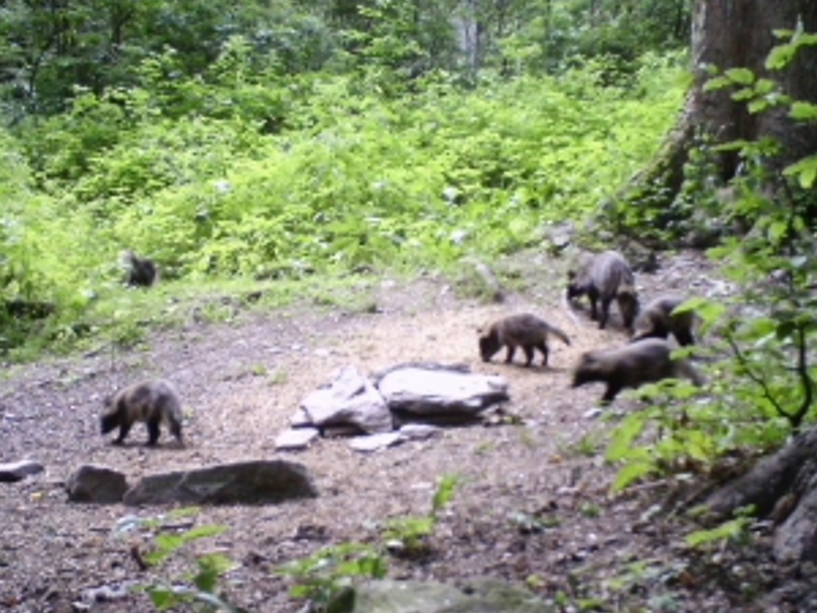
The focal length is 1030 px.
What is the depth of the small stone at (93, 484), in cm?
627.0
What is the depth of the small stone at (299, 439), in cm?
729.3
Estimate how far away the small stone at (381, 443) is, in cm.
694.9
